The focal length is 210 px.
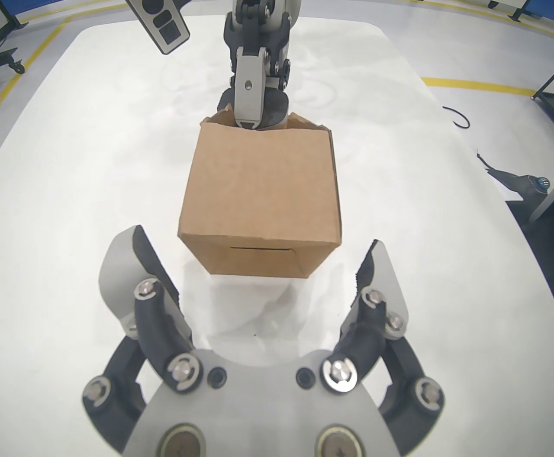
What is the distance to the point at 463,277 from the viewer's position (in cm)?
17.6

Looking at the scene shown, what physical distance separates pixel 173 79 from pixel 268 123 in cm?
21.7

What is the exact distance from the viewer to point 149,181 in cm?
20.4

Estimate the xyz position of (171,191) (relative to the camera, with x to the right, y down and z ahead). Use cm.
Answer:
(-9.1, -3.9, 20.0)

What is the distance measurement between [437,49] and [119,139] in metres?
2.45

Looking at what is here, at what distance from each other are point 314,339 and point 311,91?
0.30 m

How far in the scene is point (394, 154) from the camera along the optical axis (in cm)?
23.7

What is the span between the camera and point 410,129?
0.850 ft

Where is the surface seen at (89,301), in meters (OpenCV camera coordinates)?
(-0.136, 0.054, 0.153)

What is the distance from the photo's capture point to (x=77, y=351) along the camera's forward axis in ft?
0.45

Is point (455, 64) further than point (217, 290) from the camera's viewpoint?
Yes

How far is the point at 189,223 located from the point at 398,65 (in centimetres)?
44.4

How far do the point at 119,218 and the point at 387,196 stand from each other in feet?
0.86

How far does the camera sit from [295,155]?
0.11 meters

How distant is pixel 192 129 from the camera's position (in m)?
0.24

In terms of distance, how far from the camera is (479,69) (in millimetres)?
1413

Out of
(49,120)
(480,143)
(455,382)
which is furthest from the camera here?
(480,143)

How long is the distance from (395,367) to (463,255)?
0.18 m

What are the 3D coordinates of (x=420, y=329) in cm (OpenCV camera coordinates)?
(12.2, 7.7, 15.6)

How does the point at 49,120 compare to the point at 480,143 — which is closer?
the point at 49,120

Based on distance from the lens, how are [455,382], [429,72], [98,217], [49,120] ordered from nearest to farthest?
[455,382] → [98,217] → [49,120] → [429,72]

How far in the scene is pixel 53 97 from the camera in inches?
10.28

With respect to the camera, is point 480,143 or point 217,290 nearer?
point 217,290
